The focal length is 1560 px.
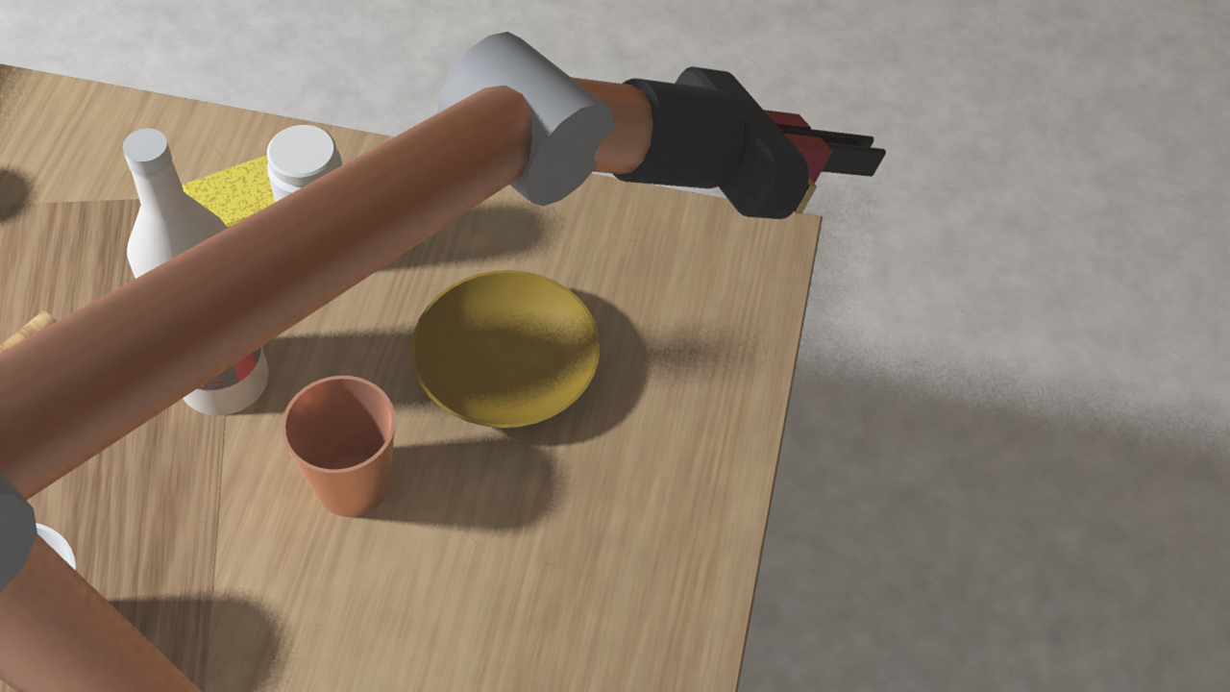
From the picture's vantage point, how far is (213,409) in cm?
130.0

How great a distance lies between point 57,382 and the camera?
1.883 feet

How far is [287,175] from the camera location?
1.278 m

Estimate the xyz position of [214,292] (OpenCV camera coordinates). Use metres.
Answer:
(-0.164, -0.022, 0.642)

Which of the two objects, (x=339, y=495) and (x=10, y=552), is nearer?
(x=10, y=552)

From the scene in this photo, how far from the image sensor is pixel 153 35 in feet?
8.997

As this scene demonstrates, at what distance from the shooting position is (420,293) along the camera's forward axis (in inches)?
54.45

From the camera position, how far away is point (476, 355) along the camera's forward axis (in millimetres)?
1344

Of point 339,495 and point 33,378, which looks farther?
point 339,495

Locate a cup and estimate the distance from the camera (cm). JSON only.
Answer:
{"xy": [342, 440], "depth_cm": 127.5}

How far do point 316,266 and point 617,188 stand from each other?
784 millimetres

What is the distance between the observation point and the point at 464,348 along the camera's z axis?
4.422 feet

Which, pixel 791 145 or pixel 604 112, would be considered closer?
pixel 604 112

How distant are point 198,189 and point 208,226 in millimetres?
256

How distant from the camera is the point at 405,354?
4.421 ft

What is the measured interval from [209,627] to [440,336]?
30.9 centimetres

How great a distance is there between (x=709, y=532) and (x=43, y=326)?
588 mm

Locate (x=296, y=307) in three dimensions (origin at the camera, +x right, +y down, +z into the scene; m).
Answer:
(-0.139, -0.017, 0.682)
